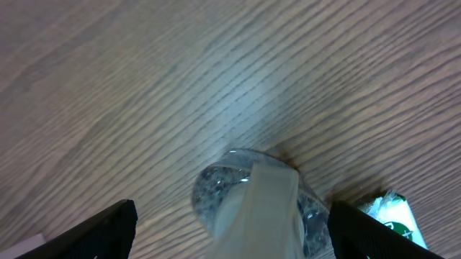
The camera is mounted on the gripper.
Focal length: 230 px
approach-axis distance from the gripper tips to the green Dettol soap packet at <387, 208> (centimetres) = 7.2
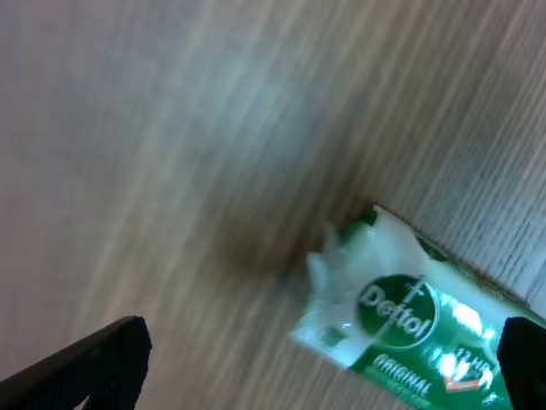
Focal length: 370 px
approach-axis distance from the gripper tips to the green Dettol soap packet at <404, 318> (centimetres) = 2.9
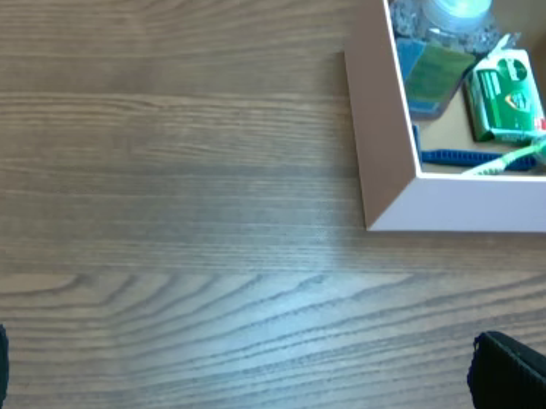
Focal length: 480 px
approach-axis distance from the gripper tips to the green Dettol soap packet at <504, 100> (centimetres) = 32.2
